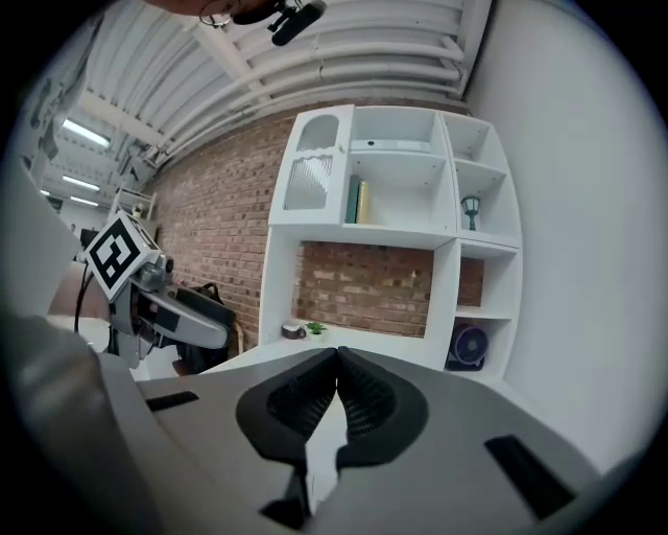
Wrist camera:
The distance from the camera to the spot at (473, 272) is 27 inches.
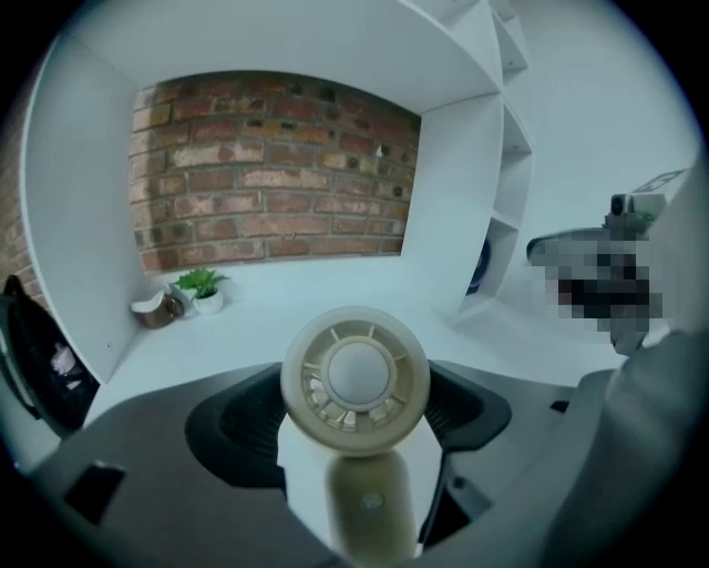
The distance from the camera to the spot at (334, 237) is 20 inches.
